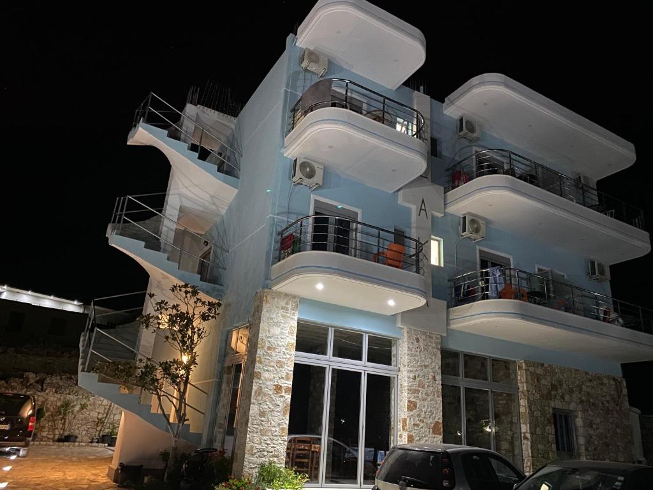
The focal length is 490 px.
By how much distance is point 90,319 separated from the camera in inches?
458

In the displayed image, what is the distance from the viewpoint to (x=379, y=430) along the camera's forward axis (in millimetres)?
10508

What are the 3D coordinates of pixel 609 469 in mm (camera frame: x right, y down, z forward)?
(2901, 2294, 4980)

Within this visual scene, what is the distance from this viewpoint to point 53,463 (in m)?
12.7

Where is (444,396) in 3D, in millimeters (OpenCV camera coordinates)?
(2833, 3627, 11656)

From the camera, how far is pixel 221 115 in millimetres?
15617

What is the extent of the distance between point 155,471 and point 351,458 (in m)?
4.86

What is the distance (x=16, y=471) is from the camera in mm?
10891

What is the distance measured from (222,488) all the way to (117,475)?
3853 mm

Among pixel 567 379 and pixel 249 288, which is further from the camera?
pixel 567 379

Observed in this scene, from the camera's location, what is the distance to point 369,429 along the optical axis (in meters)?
10.4

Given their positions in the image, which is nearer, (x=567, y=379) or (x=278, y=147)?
(x=278, y=147)

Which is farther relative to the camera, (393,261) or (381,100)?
(381,100)

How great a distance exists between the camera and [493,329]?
12062 millimetres

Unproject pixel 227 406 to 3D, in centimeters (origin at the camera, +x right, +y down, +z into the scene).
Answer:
(-212, 344, 1038)

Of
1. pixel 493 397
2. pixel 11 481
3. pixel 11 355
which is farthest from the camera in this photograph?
pixel 11 355

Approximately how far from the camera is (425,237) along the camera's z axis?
12.2m

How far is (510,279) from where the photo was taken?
13.4m

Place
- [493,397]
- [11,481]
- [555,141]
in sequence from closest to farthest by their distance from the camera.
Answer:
[11,481] < [493,397] < [555,141]

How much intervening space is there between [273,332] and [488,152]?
343 inches

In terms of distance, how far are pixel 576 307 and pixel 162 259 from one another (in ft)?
38.1

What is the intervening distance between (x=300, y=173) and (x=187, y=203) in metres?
4.90

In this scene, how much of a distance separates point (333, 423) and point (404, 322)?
2.84 m
